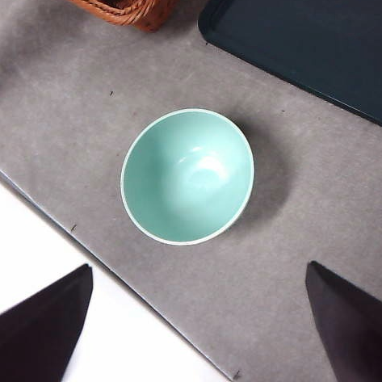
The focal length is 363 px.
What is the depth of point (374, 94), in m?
0.328
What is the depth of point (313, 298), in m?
0.115
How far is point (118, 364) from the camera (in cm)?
34.3
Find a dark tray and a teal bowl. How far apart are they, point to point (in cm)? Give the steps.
Dark tray: at (338, 52), depth ≈ 34.7 cm
Teal bowl: at (187, 176), depth ≈ 36.7 cm
Gap in the image plane ≈ 18.6 cm
Depth gap = 36.7 - 34.7 = 2.0 cm
Distance = sqrt(gap in the image plane^2 + depth gap^2) = sqrt(18.6^2 + 2.0^2) = 18.7 cm
